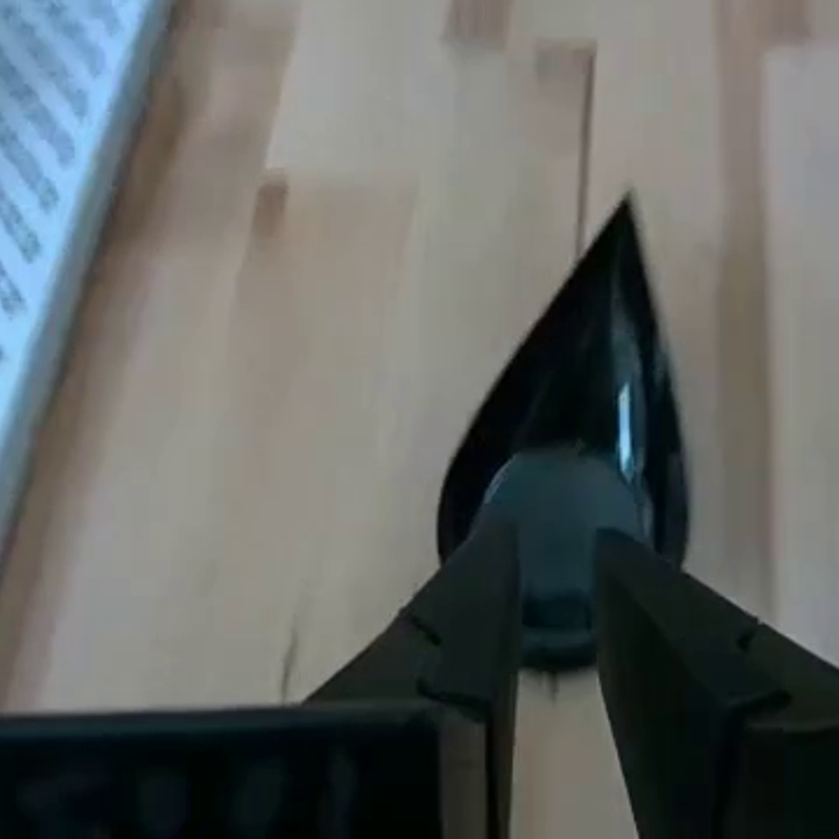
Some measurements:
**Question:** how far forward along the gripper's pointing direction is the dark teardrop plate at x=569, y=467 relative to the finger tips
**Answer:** I'd say 4.2 cm.

